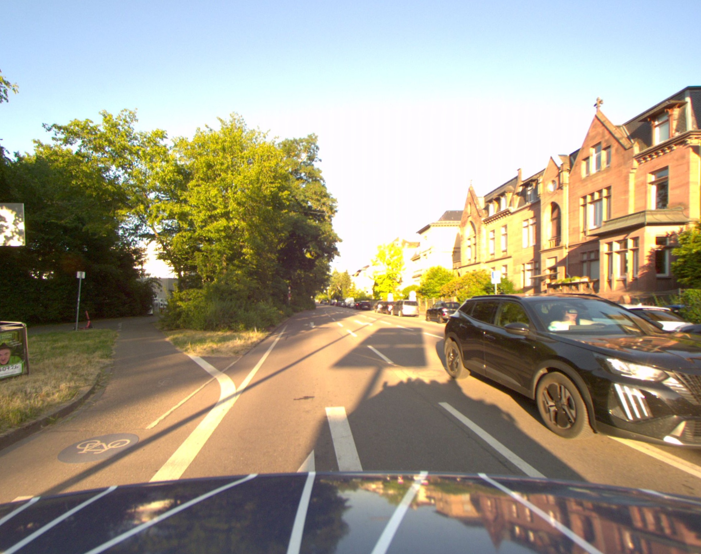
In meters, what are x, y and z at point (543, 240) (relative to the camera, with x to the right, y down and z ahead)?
(15.86, -2.88, 30.47)

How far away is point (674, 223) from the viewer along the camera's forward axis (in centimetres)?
2001

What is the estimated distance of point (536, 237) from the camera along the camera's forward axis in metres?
33.1

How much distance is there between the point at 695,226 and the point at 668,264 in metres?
3.21

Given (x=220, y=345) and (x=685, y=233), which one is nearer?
(x=220, y=345)

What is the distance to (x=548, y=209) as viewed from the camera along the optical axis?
3012 cm

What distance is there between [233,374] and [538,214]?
105 feet

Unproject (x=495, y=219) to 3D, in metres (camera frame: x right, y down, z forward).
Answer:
(15.26, -6.04, 38.88)

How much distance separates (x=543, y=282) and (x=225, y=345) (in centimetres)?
2801

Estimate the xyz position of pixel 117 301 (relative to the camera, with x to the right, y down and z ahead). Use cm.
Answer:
(-2000, 205, 2597)

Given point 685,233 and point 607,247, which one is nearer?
point 685,233

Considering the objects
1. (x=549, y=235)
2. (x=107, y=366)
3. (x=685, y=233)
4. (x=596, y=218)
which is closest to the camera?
(x=107, y=366)

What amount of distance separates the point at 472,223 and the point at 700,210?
23583 mm

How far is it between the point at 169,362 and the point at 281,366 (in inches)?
125

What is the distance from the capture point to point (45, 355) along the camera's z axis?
821cm

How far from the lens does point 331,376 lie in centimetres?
710

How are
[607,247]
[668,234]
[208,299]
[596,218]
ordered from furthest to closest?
1. [596,218]
2. [607,247]
3. [668,234]
4. [208,299]

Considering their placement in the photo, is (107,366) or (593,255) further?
(593,255)

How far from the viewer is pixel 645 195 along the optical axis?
22.8m

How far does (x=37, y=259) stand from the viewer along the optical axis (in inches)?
619

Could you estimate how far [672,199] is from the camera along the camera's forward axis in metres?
21.2

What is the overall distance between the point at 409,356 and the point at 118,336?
43.2 ft

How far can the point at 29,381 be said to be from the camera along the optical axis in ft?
18.2
